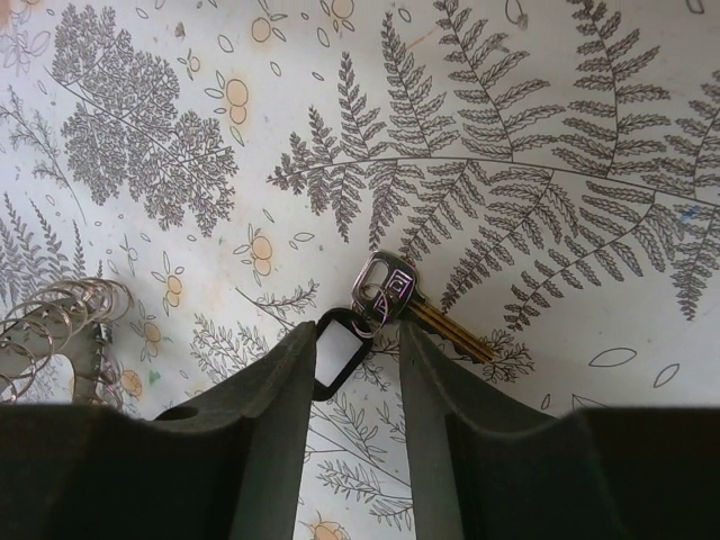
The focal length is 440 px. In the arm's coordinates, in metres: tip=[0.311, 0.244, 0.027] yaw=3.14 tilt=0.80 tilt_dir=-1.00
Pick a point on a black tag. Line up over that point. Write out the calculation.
Black tag: at (338, 356)
Going straight down, the gripper lands at: (373, 320)
Offset right in the image ~ -0.017 m
Offset up in the image ~ -0.017 m
Image right, in the arm's axes = (cos(yaw), sin(yaw)) = (cos(3.14), sin(3.14)) = (-1.000, 0.002)
Image up, in the arm's axes = (-sin(yaw), cos(yaw)) = (-0.002, -1.000)
Move = offset right * image right + offset up * image up = -0.017 * (-1.000, 0.002) + (-0.017) * (-0.002, -1.000) = (0.017, 0.017) m
Goal = tip + move = (0.311, 0.244) + (0.017, 0.017) = (0.328, 0.261) m
Length of the move = sqrt(0.017**2 + 0.017**2) = 0.024 m
Lined up before moving (within 0.02 m)? 0.024 >= 0.02, so no
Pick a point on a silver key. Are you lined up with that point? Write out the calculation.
Silver key: at (393, 290)
Going straight down, the gripper lands at: (373, 320)
Offset right in the image ~ 0.007 m
Offset up in the image ~ 0.013 m
Image right, in the arm's axes = (cos(yaw), sin(yaw)) = (cos(3.14), sin(3.14)) = (-1.000, 0.002)
Image up, in the arm's axes = (-sin(yaw), cos(yaw)) = (-0.002, -1.000)
Move = offset right * image right + offset up * image up = 0.007 * (-1.000, 0.002) + 0.013 * (-0.002, -1.000) = (-0.007, -0.013) m
Goal = tip + move = (0.311, 0.244) + (-0.007, -0.013) = (0.304, 0.231) m
Length of the move = sqrt((-0.007)**2 + (-0.013)**2) = 0.015 m
Lined up (within 0.02 m)? 0.015 < 0.02, so yes
